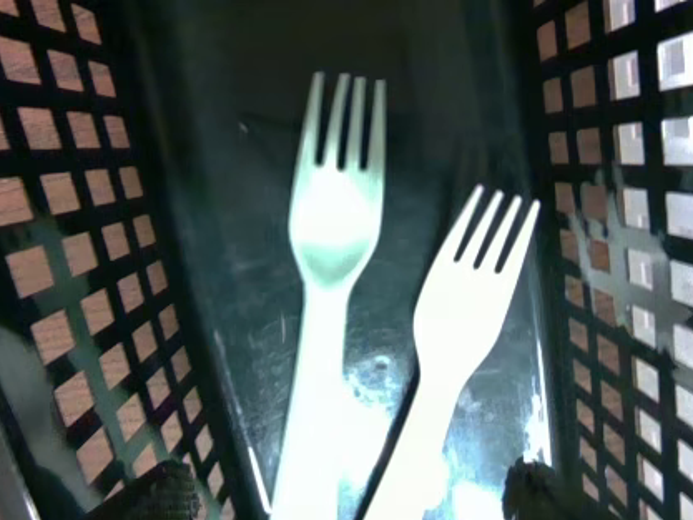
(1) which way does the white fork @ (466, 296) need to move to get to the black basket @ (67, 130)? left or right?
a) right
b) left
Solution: b)
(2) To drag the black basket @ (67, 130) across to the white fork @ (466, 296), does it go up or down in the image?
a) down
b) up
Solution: a)
